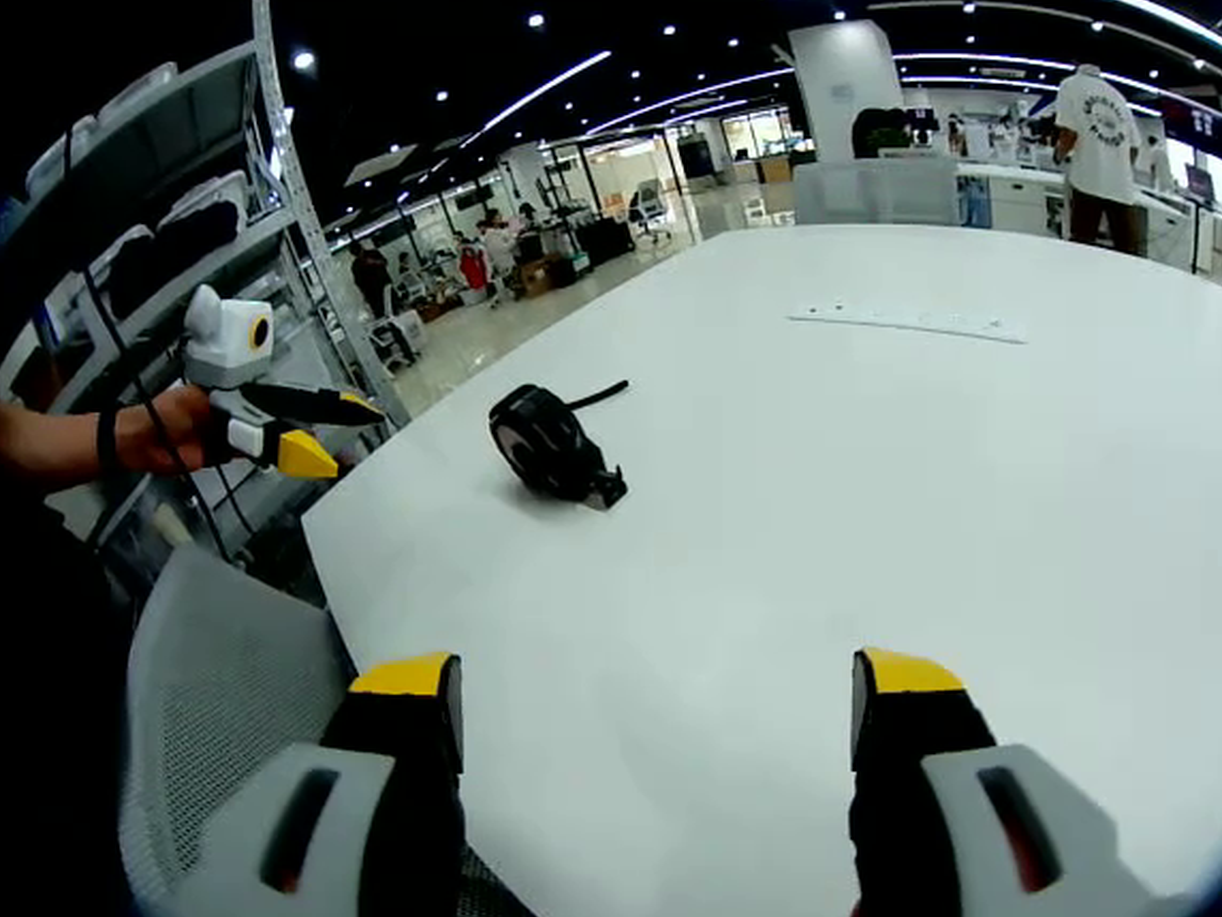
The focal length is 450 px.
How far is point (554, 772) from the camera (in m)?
0.177
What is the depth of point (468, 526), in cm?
36.4
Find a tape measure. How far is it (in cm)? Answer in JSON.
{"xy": [554, 441], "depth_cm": 33.2}
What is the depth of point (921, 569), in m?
0.216
